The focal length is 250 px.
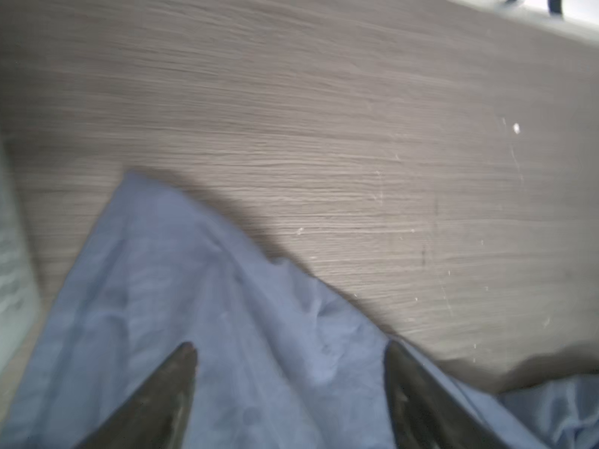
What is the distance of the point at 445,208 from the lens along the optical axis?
0.845 feet

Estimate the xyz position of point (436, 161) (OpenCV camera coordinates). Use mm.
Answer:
(133, -58, 252)

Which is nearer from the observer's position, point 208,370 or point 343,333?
point 208,370

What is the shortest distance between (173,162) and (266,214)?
79 millimetres

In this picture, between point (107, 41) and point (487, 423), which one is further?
point (487, 423)

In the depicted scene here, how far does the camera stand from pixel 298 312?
0.680 feet

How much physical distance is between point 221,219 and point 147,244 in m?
0.055

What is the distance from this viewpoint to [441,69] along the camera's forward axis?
24.9 cm

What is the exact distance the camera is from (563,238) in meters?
0.312

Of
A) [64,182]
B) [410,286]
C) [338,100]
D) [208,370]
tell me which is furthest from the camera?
[410,286]

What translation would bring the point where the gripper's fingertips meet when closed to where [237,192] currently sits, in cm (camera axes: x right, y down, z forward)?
(-4.3, -7.1, 9.9)

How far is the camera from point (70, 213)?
0.528 ft

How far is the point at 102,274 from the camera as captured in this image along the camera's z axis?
169 millimetres

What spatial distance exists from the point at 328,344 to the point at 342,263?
0.065 m

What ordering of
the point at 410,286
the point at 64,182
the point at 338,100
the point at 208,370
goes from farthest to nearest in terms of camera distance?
1. the point at 410,286
2. the point at 338,100
3. the point at 208,370
4. the point at 64,182

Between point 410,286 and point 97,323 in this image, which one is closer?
point 97,323

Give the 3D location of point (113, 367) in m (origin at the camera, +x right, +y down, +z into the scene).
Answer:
(-0.131, 0.094, 0.173)

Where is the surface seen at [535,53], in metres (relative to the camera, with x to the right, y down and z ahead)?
(0.263, -0.179, 0.288)

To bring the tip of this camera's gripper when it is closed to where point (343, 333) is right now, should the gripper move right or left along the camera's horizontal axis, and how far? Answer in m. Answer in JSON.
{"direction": "right", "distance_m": 0.044}

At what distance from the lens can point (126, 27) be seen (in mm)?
165

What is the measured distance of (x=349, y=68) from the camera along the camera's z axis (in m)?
0.219

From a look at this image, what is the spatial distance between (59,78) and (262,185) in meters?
0.151

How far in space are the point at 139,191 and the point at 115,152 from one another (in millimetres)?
29

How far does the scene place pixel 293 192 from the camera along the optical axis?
209 mm

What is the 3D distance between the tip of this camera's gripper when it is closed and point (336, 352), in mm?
142

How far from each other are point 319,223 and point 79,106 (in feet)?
0.629

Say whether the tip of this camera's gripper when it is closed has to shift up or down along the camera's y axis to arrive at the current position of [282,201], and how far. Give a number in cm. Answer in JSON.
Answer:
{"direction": "up", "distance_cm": 6.6}
